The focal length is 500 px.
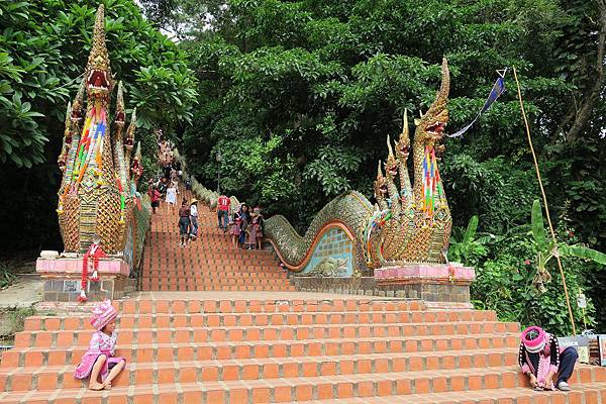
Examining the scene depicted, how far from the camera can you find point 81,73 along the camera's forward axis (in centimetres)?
905

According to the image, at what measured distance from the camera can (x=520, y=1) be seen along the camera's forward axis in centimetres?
1480

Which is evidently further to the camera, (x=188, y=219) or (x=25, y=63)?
(x=188, y=219)

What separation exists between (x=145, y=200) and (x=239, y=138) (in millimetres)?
5168

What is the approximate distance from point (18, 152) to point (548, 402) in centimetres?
784

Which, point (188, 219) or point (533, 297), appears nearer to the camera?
point (533, 297)

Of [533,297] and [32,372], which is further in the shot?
[533,297]

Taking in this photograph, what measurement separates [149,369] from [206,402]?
2.23 ft

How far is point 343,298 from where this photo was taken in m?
7.55

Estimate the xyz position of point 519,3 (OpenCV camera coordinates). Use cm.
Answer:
(639, -585, 1488)

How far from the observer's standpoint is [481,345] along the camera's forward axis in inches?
245

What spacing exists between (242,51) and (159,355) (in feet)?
48.7

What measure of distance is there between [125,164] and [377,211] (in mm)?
4204

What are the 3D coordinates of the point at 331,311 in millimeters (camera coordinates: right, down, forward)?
(378, 1439, 6625)

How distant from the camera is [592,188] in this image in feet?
42.9

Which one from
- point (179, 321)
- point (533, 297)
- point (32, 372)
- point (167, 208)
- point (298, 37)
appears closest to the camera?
point (32, 372)

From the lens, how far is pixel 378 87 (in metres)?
10.2

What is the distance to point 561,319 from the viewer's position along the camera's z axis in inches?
342

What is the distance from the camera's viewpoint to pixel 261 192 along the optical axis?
18.0m

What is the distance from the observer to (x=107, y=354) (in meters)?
4.41

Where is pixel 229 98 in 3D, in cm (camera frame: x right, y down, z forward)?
(-188, -265, 1292)

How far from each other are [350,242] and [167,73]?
4.53 meters

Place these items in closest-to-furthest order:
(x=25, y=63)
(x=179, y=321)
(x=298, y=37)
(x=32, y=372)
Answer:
(x=32, y=372) < (x=179, y=321) < (x=25, y=63) < (x=298, y=37)
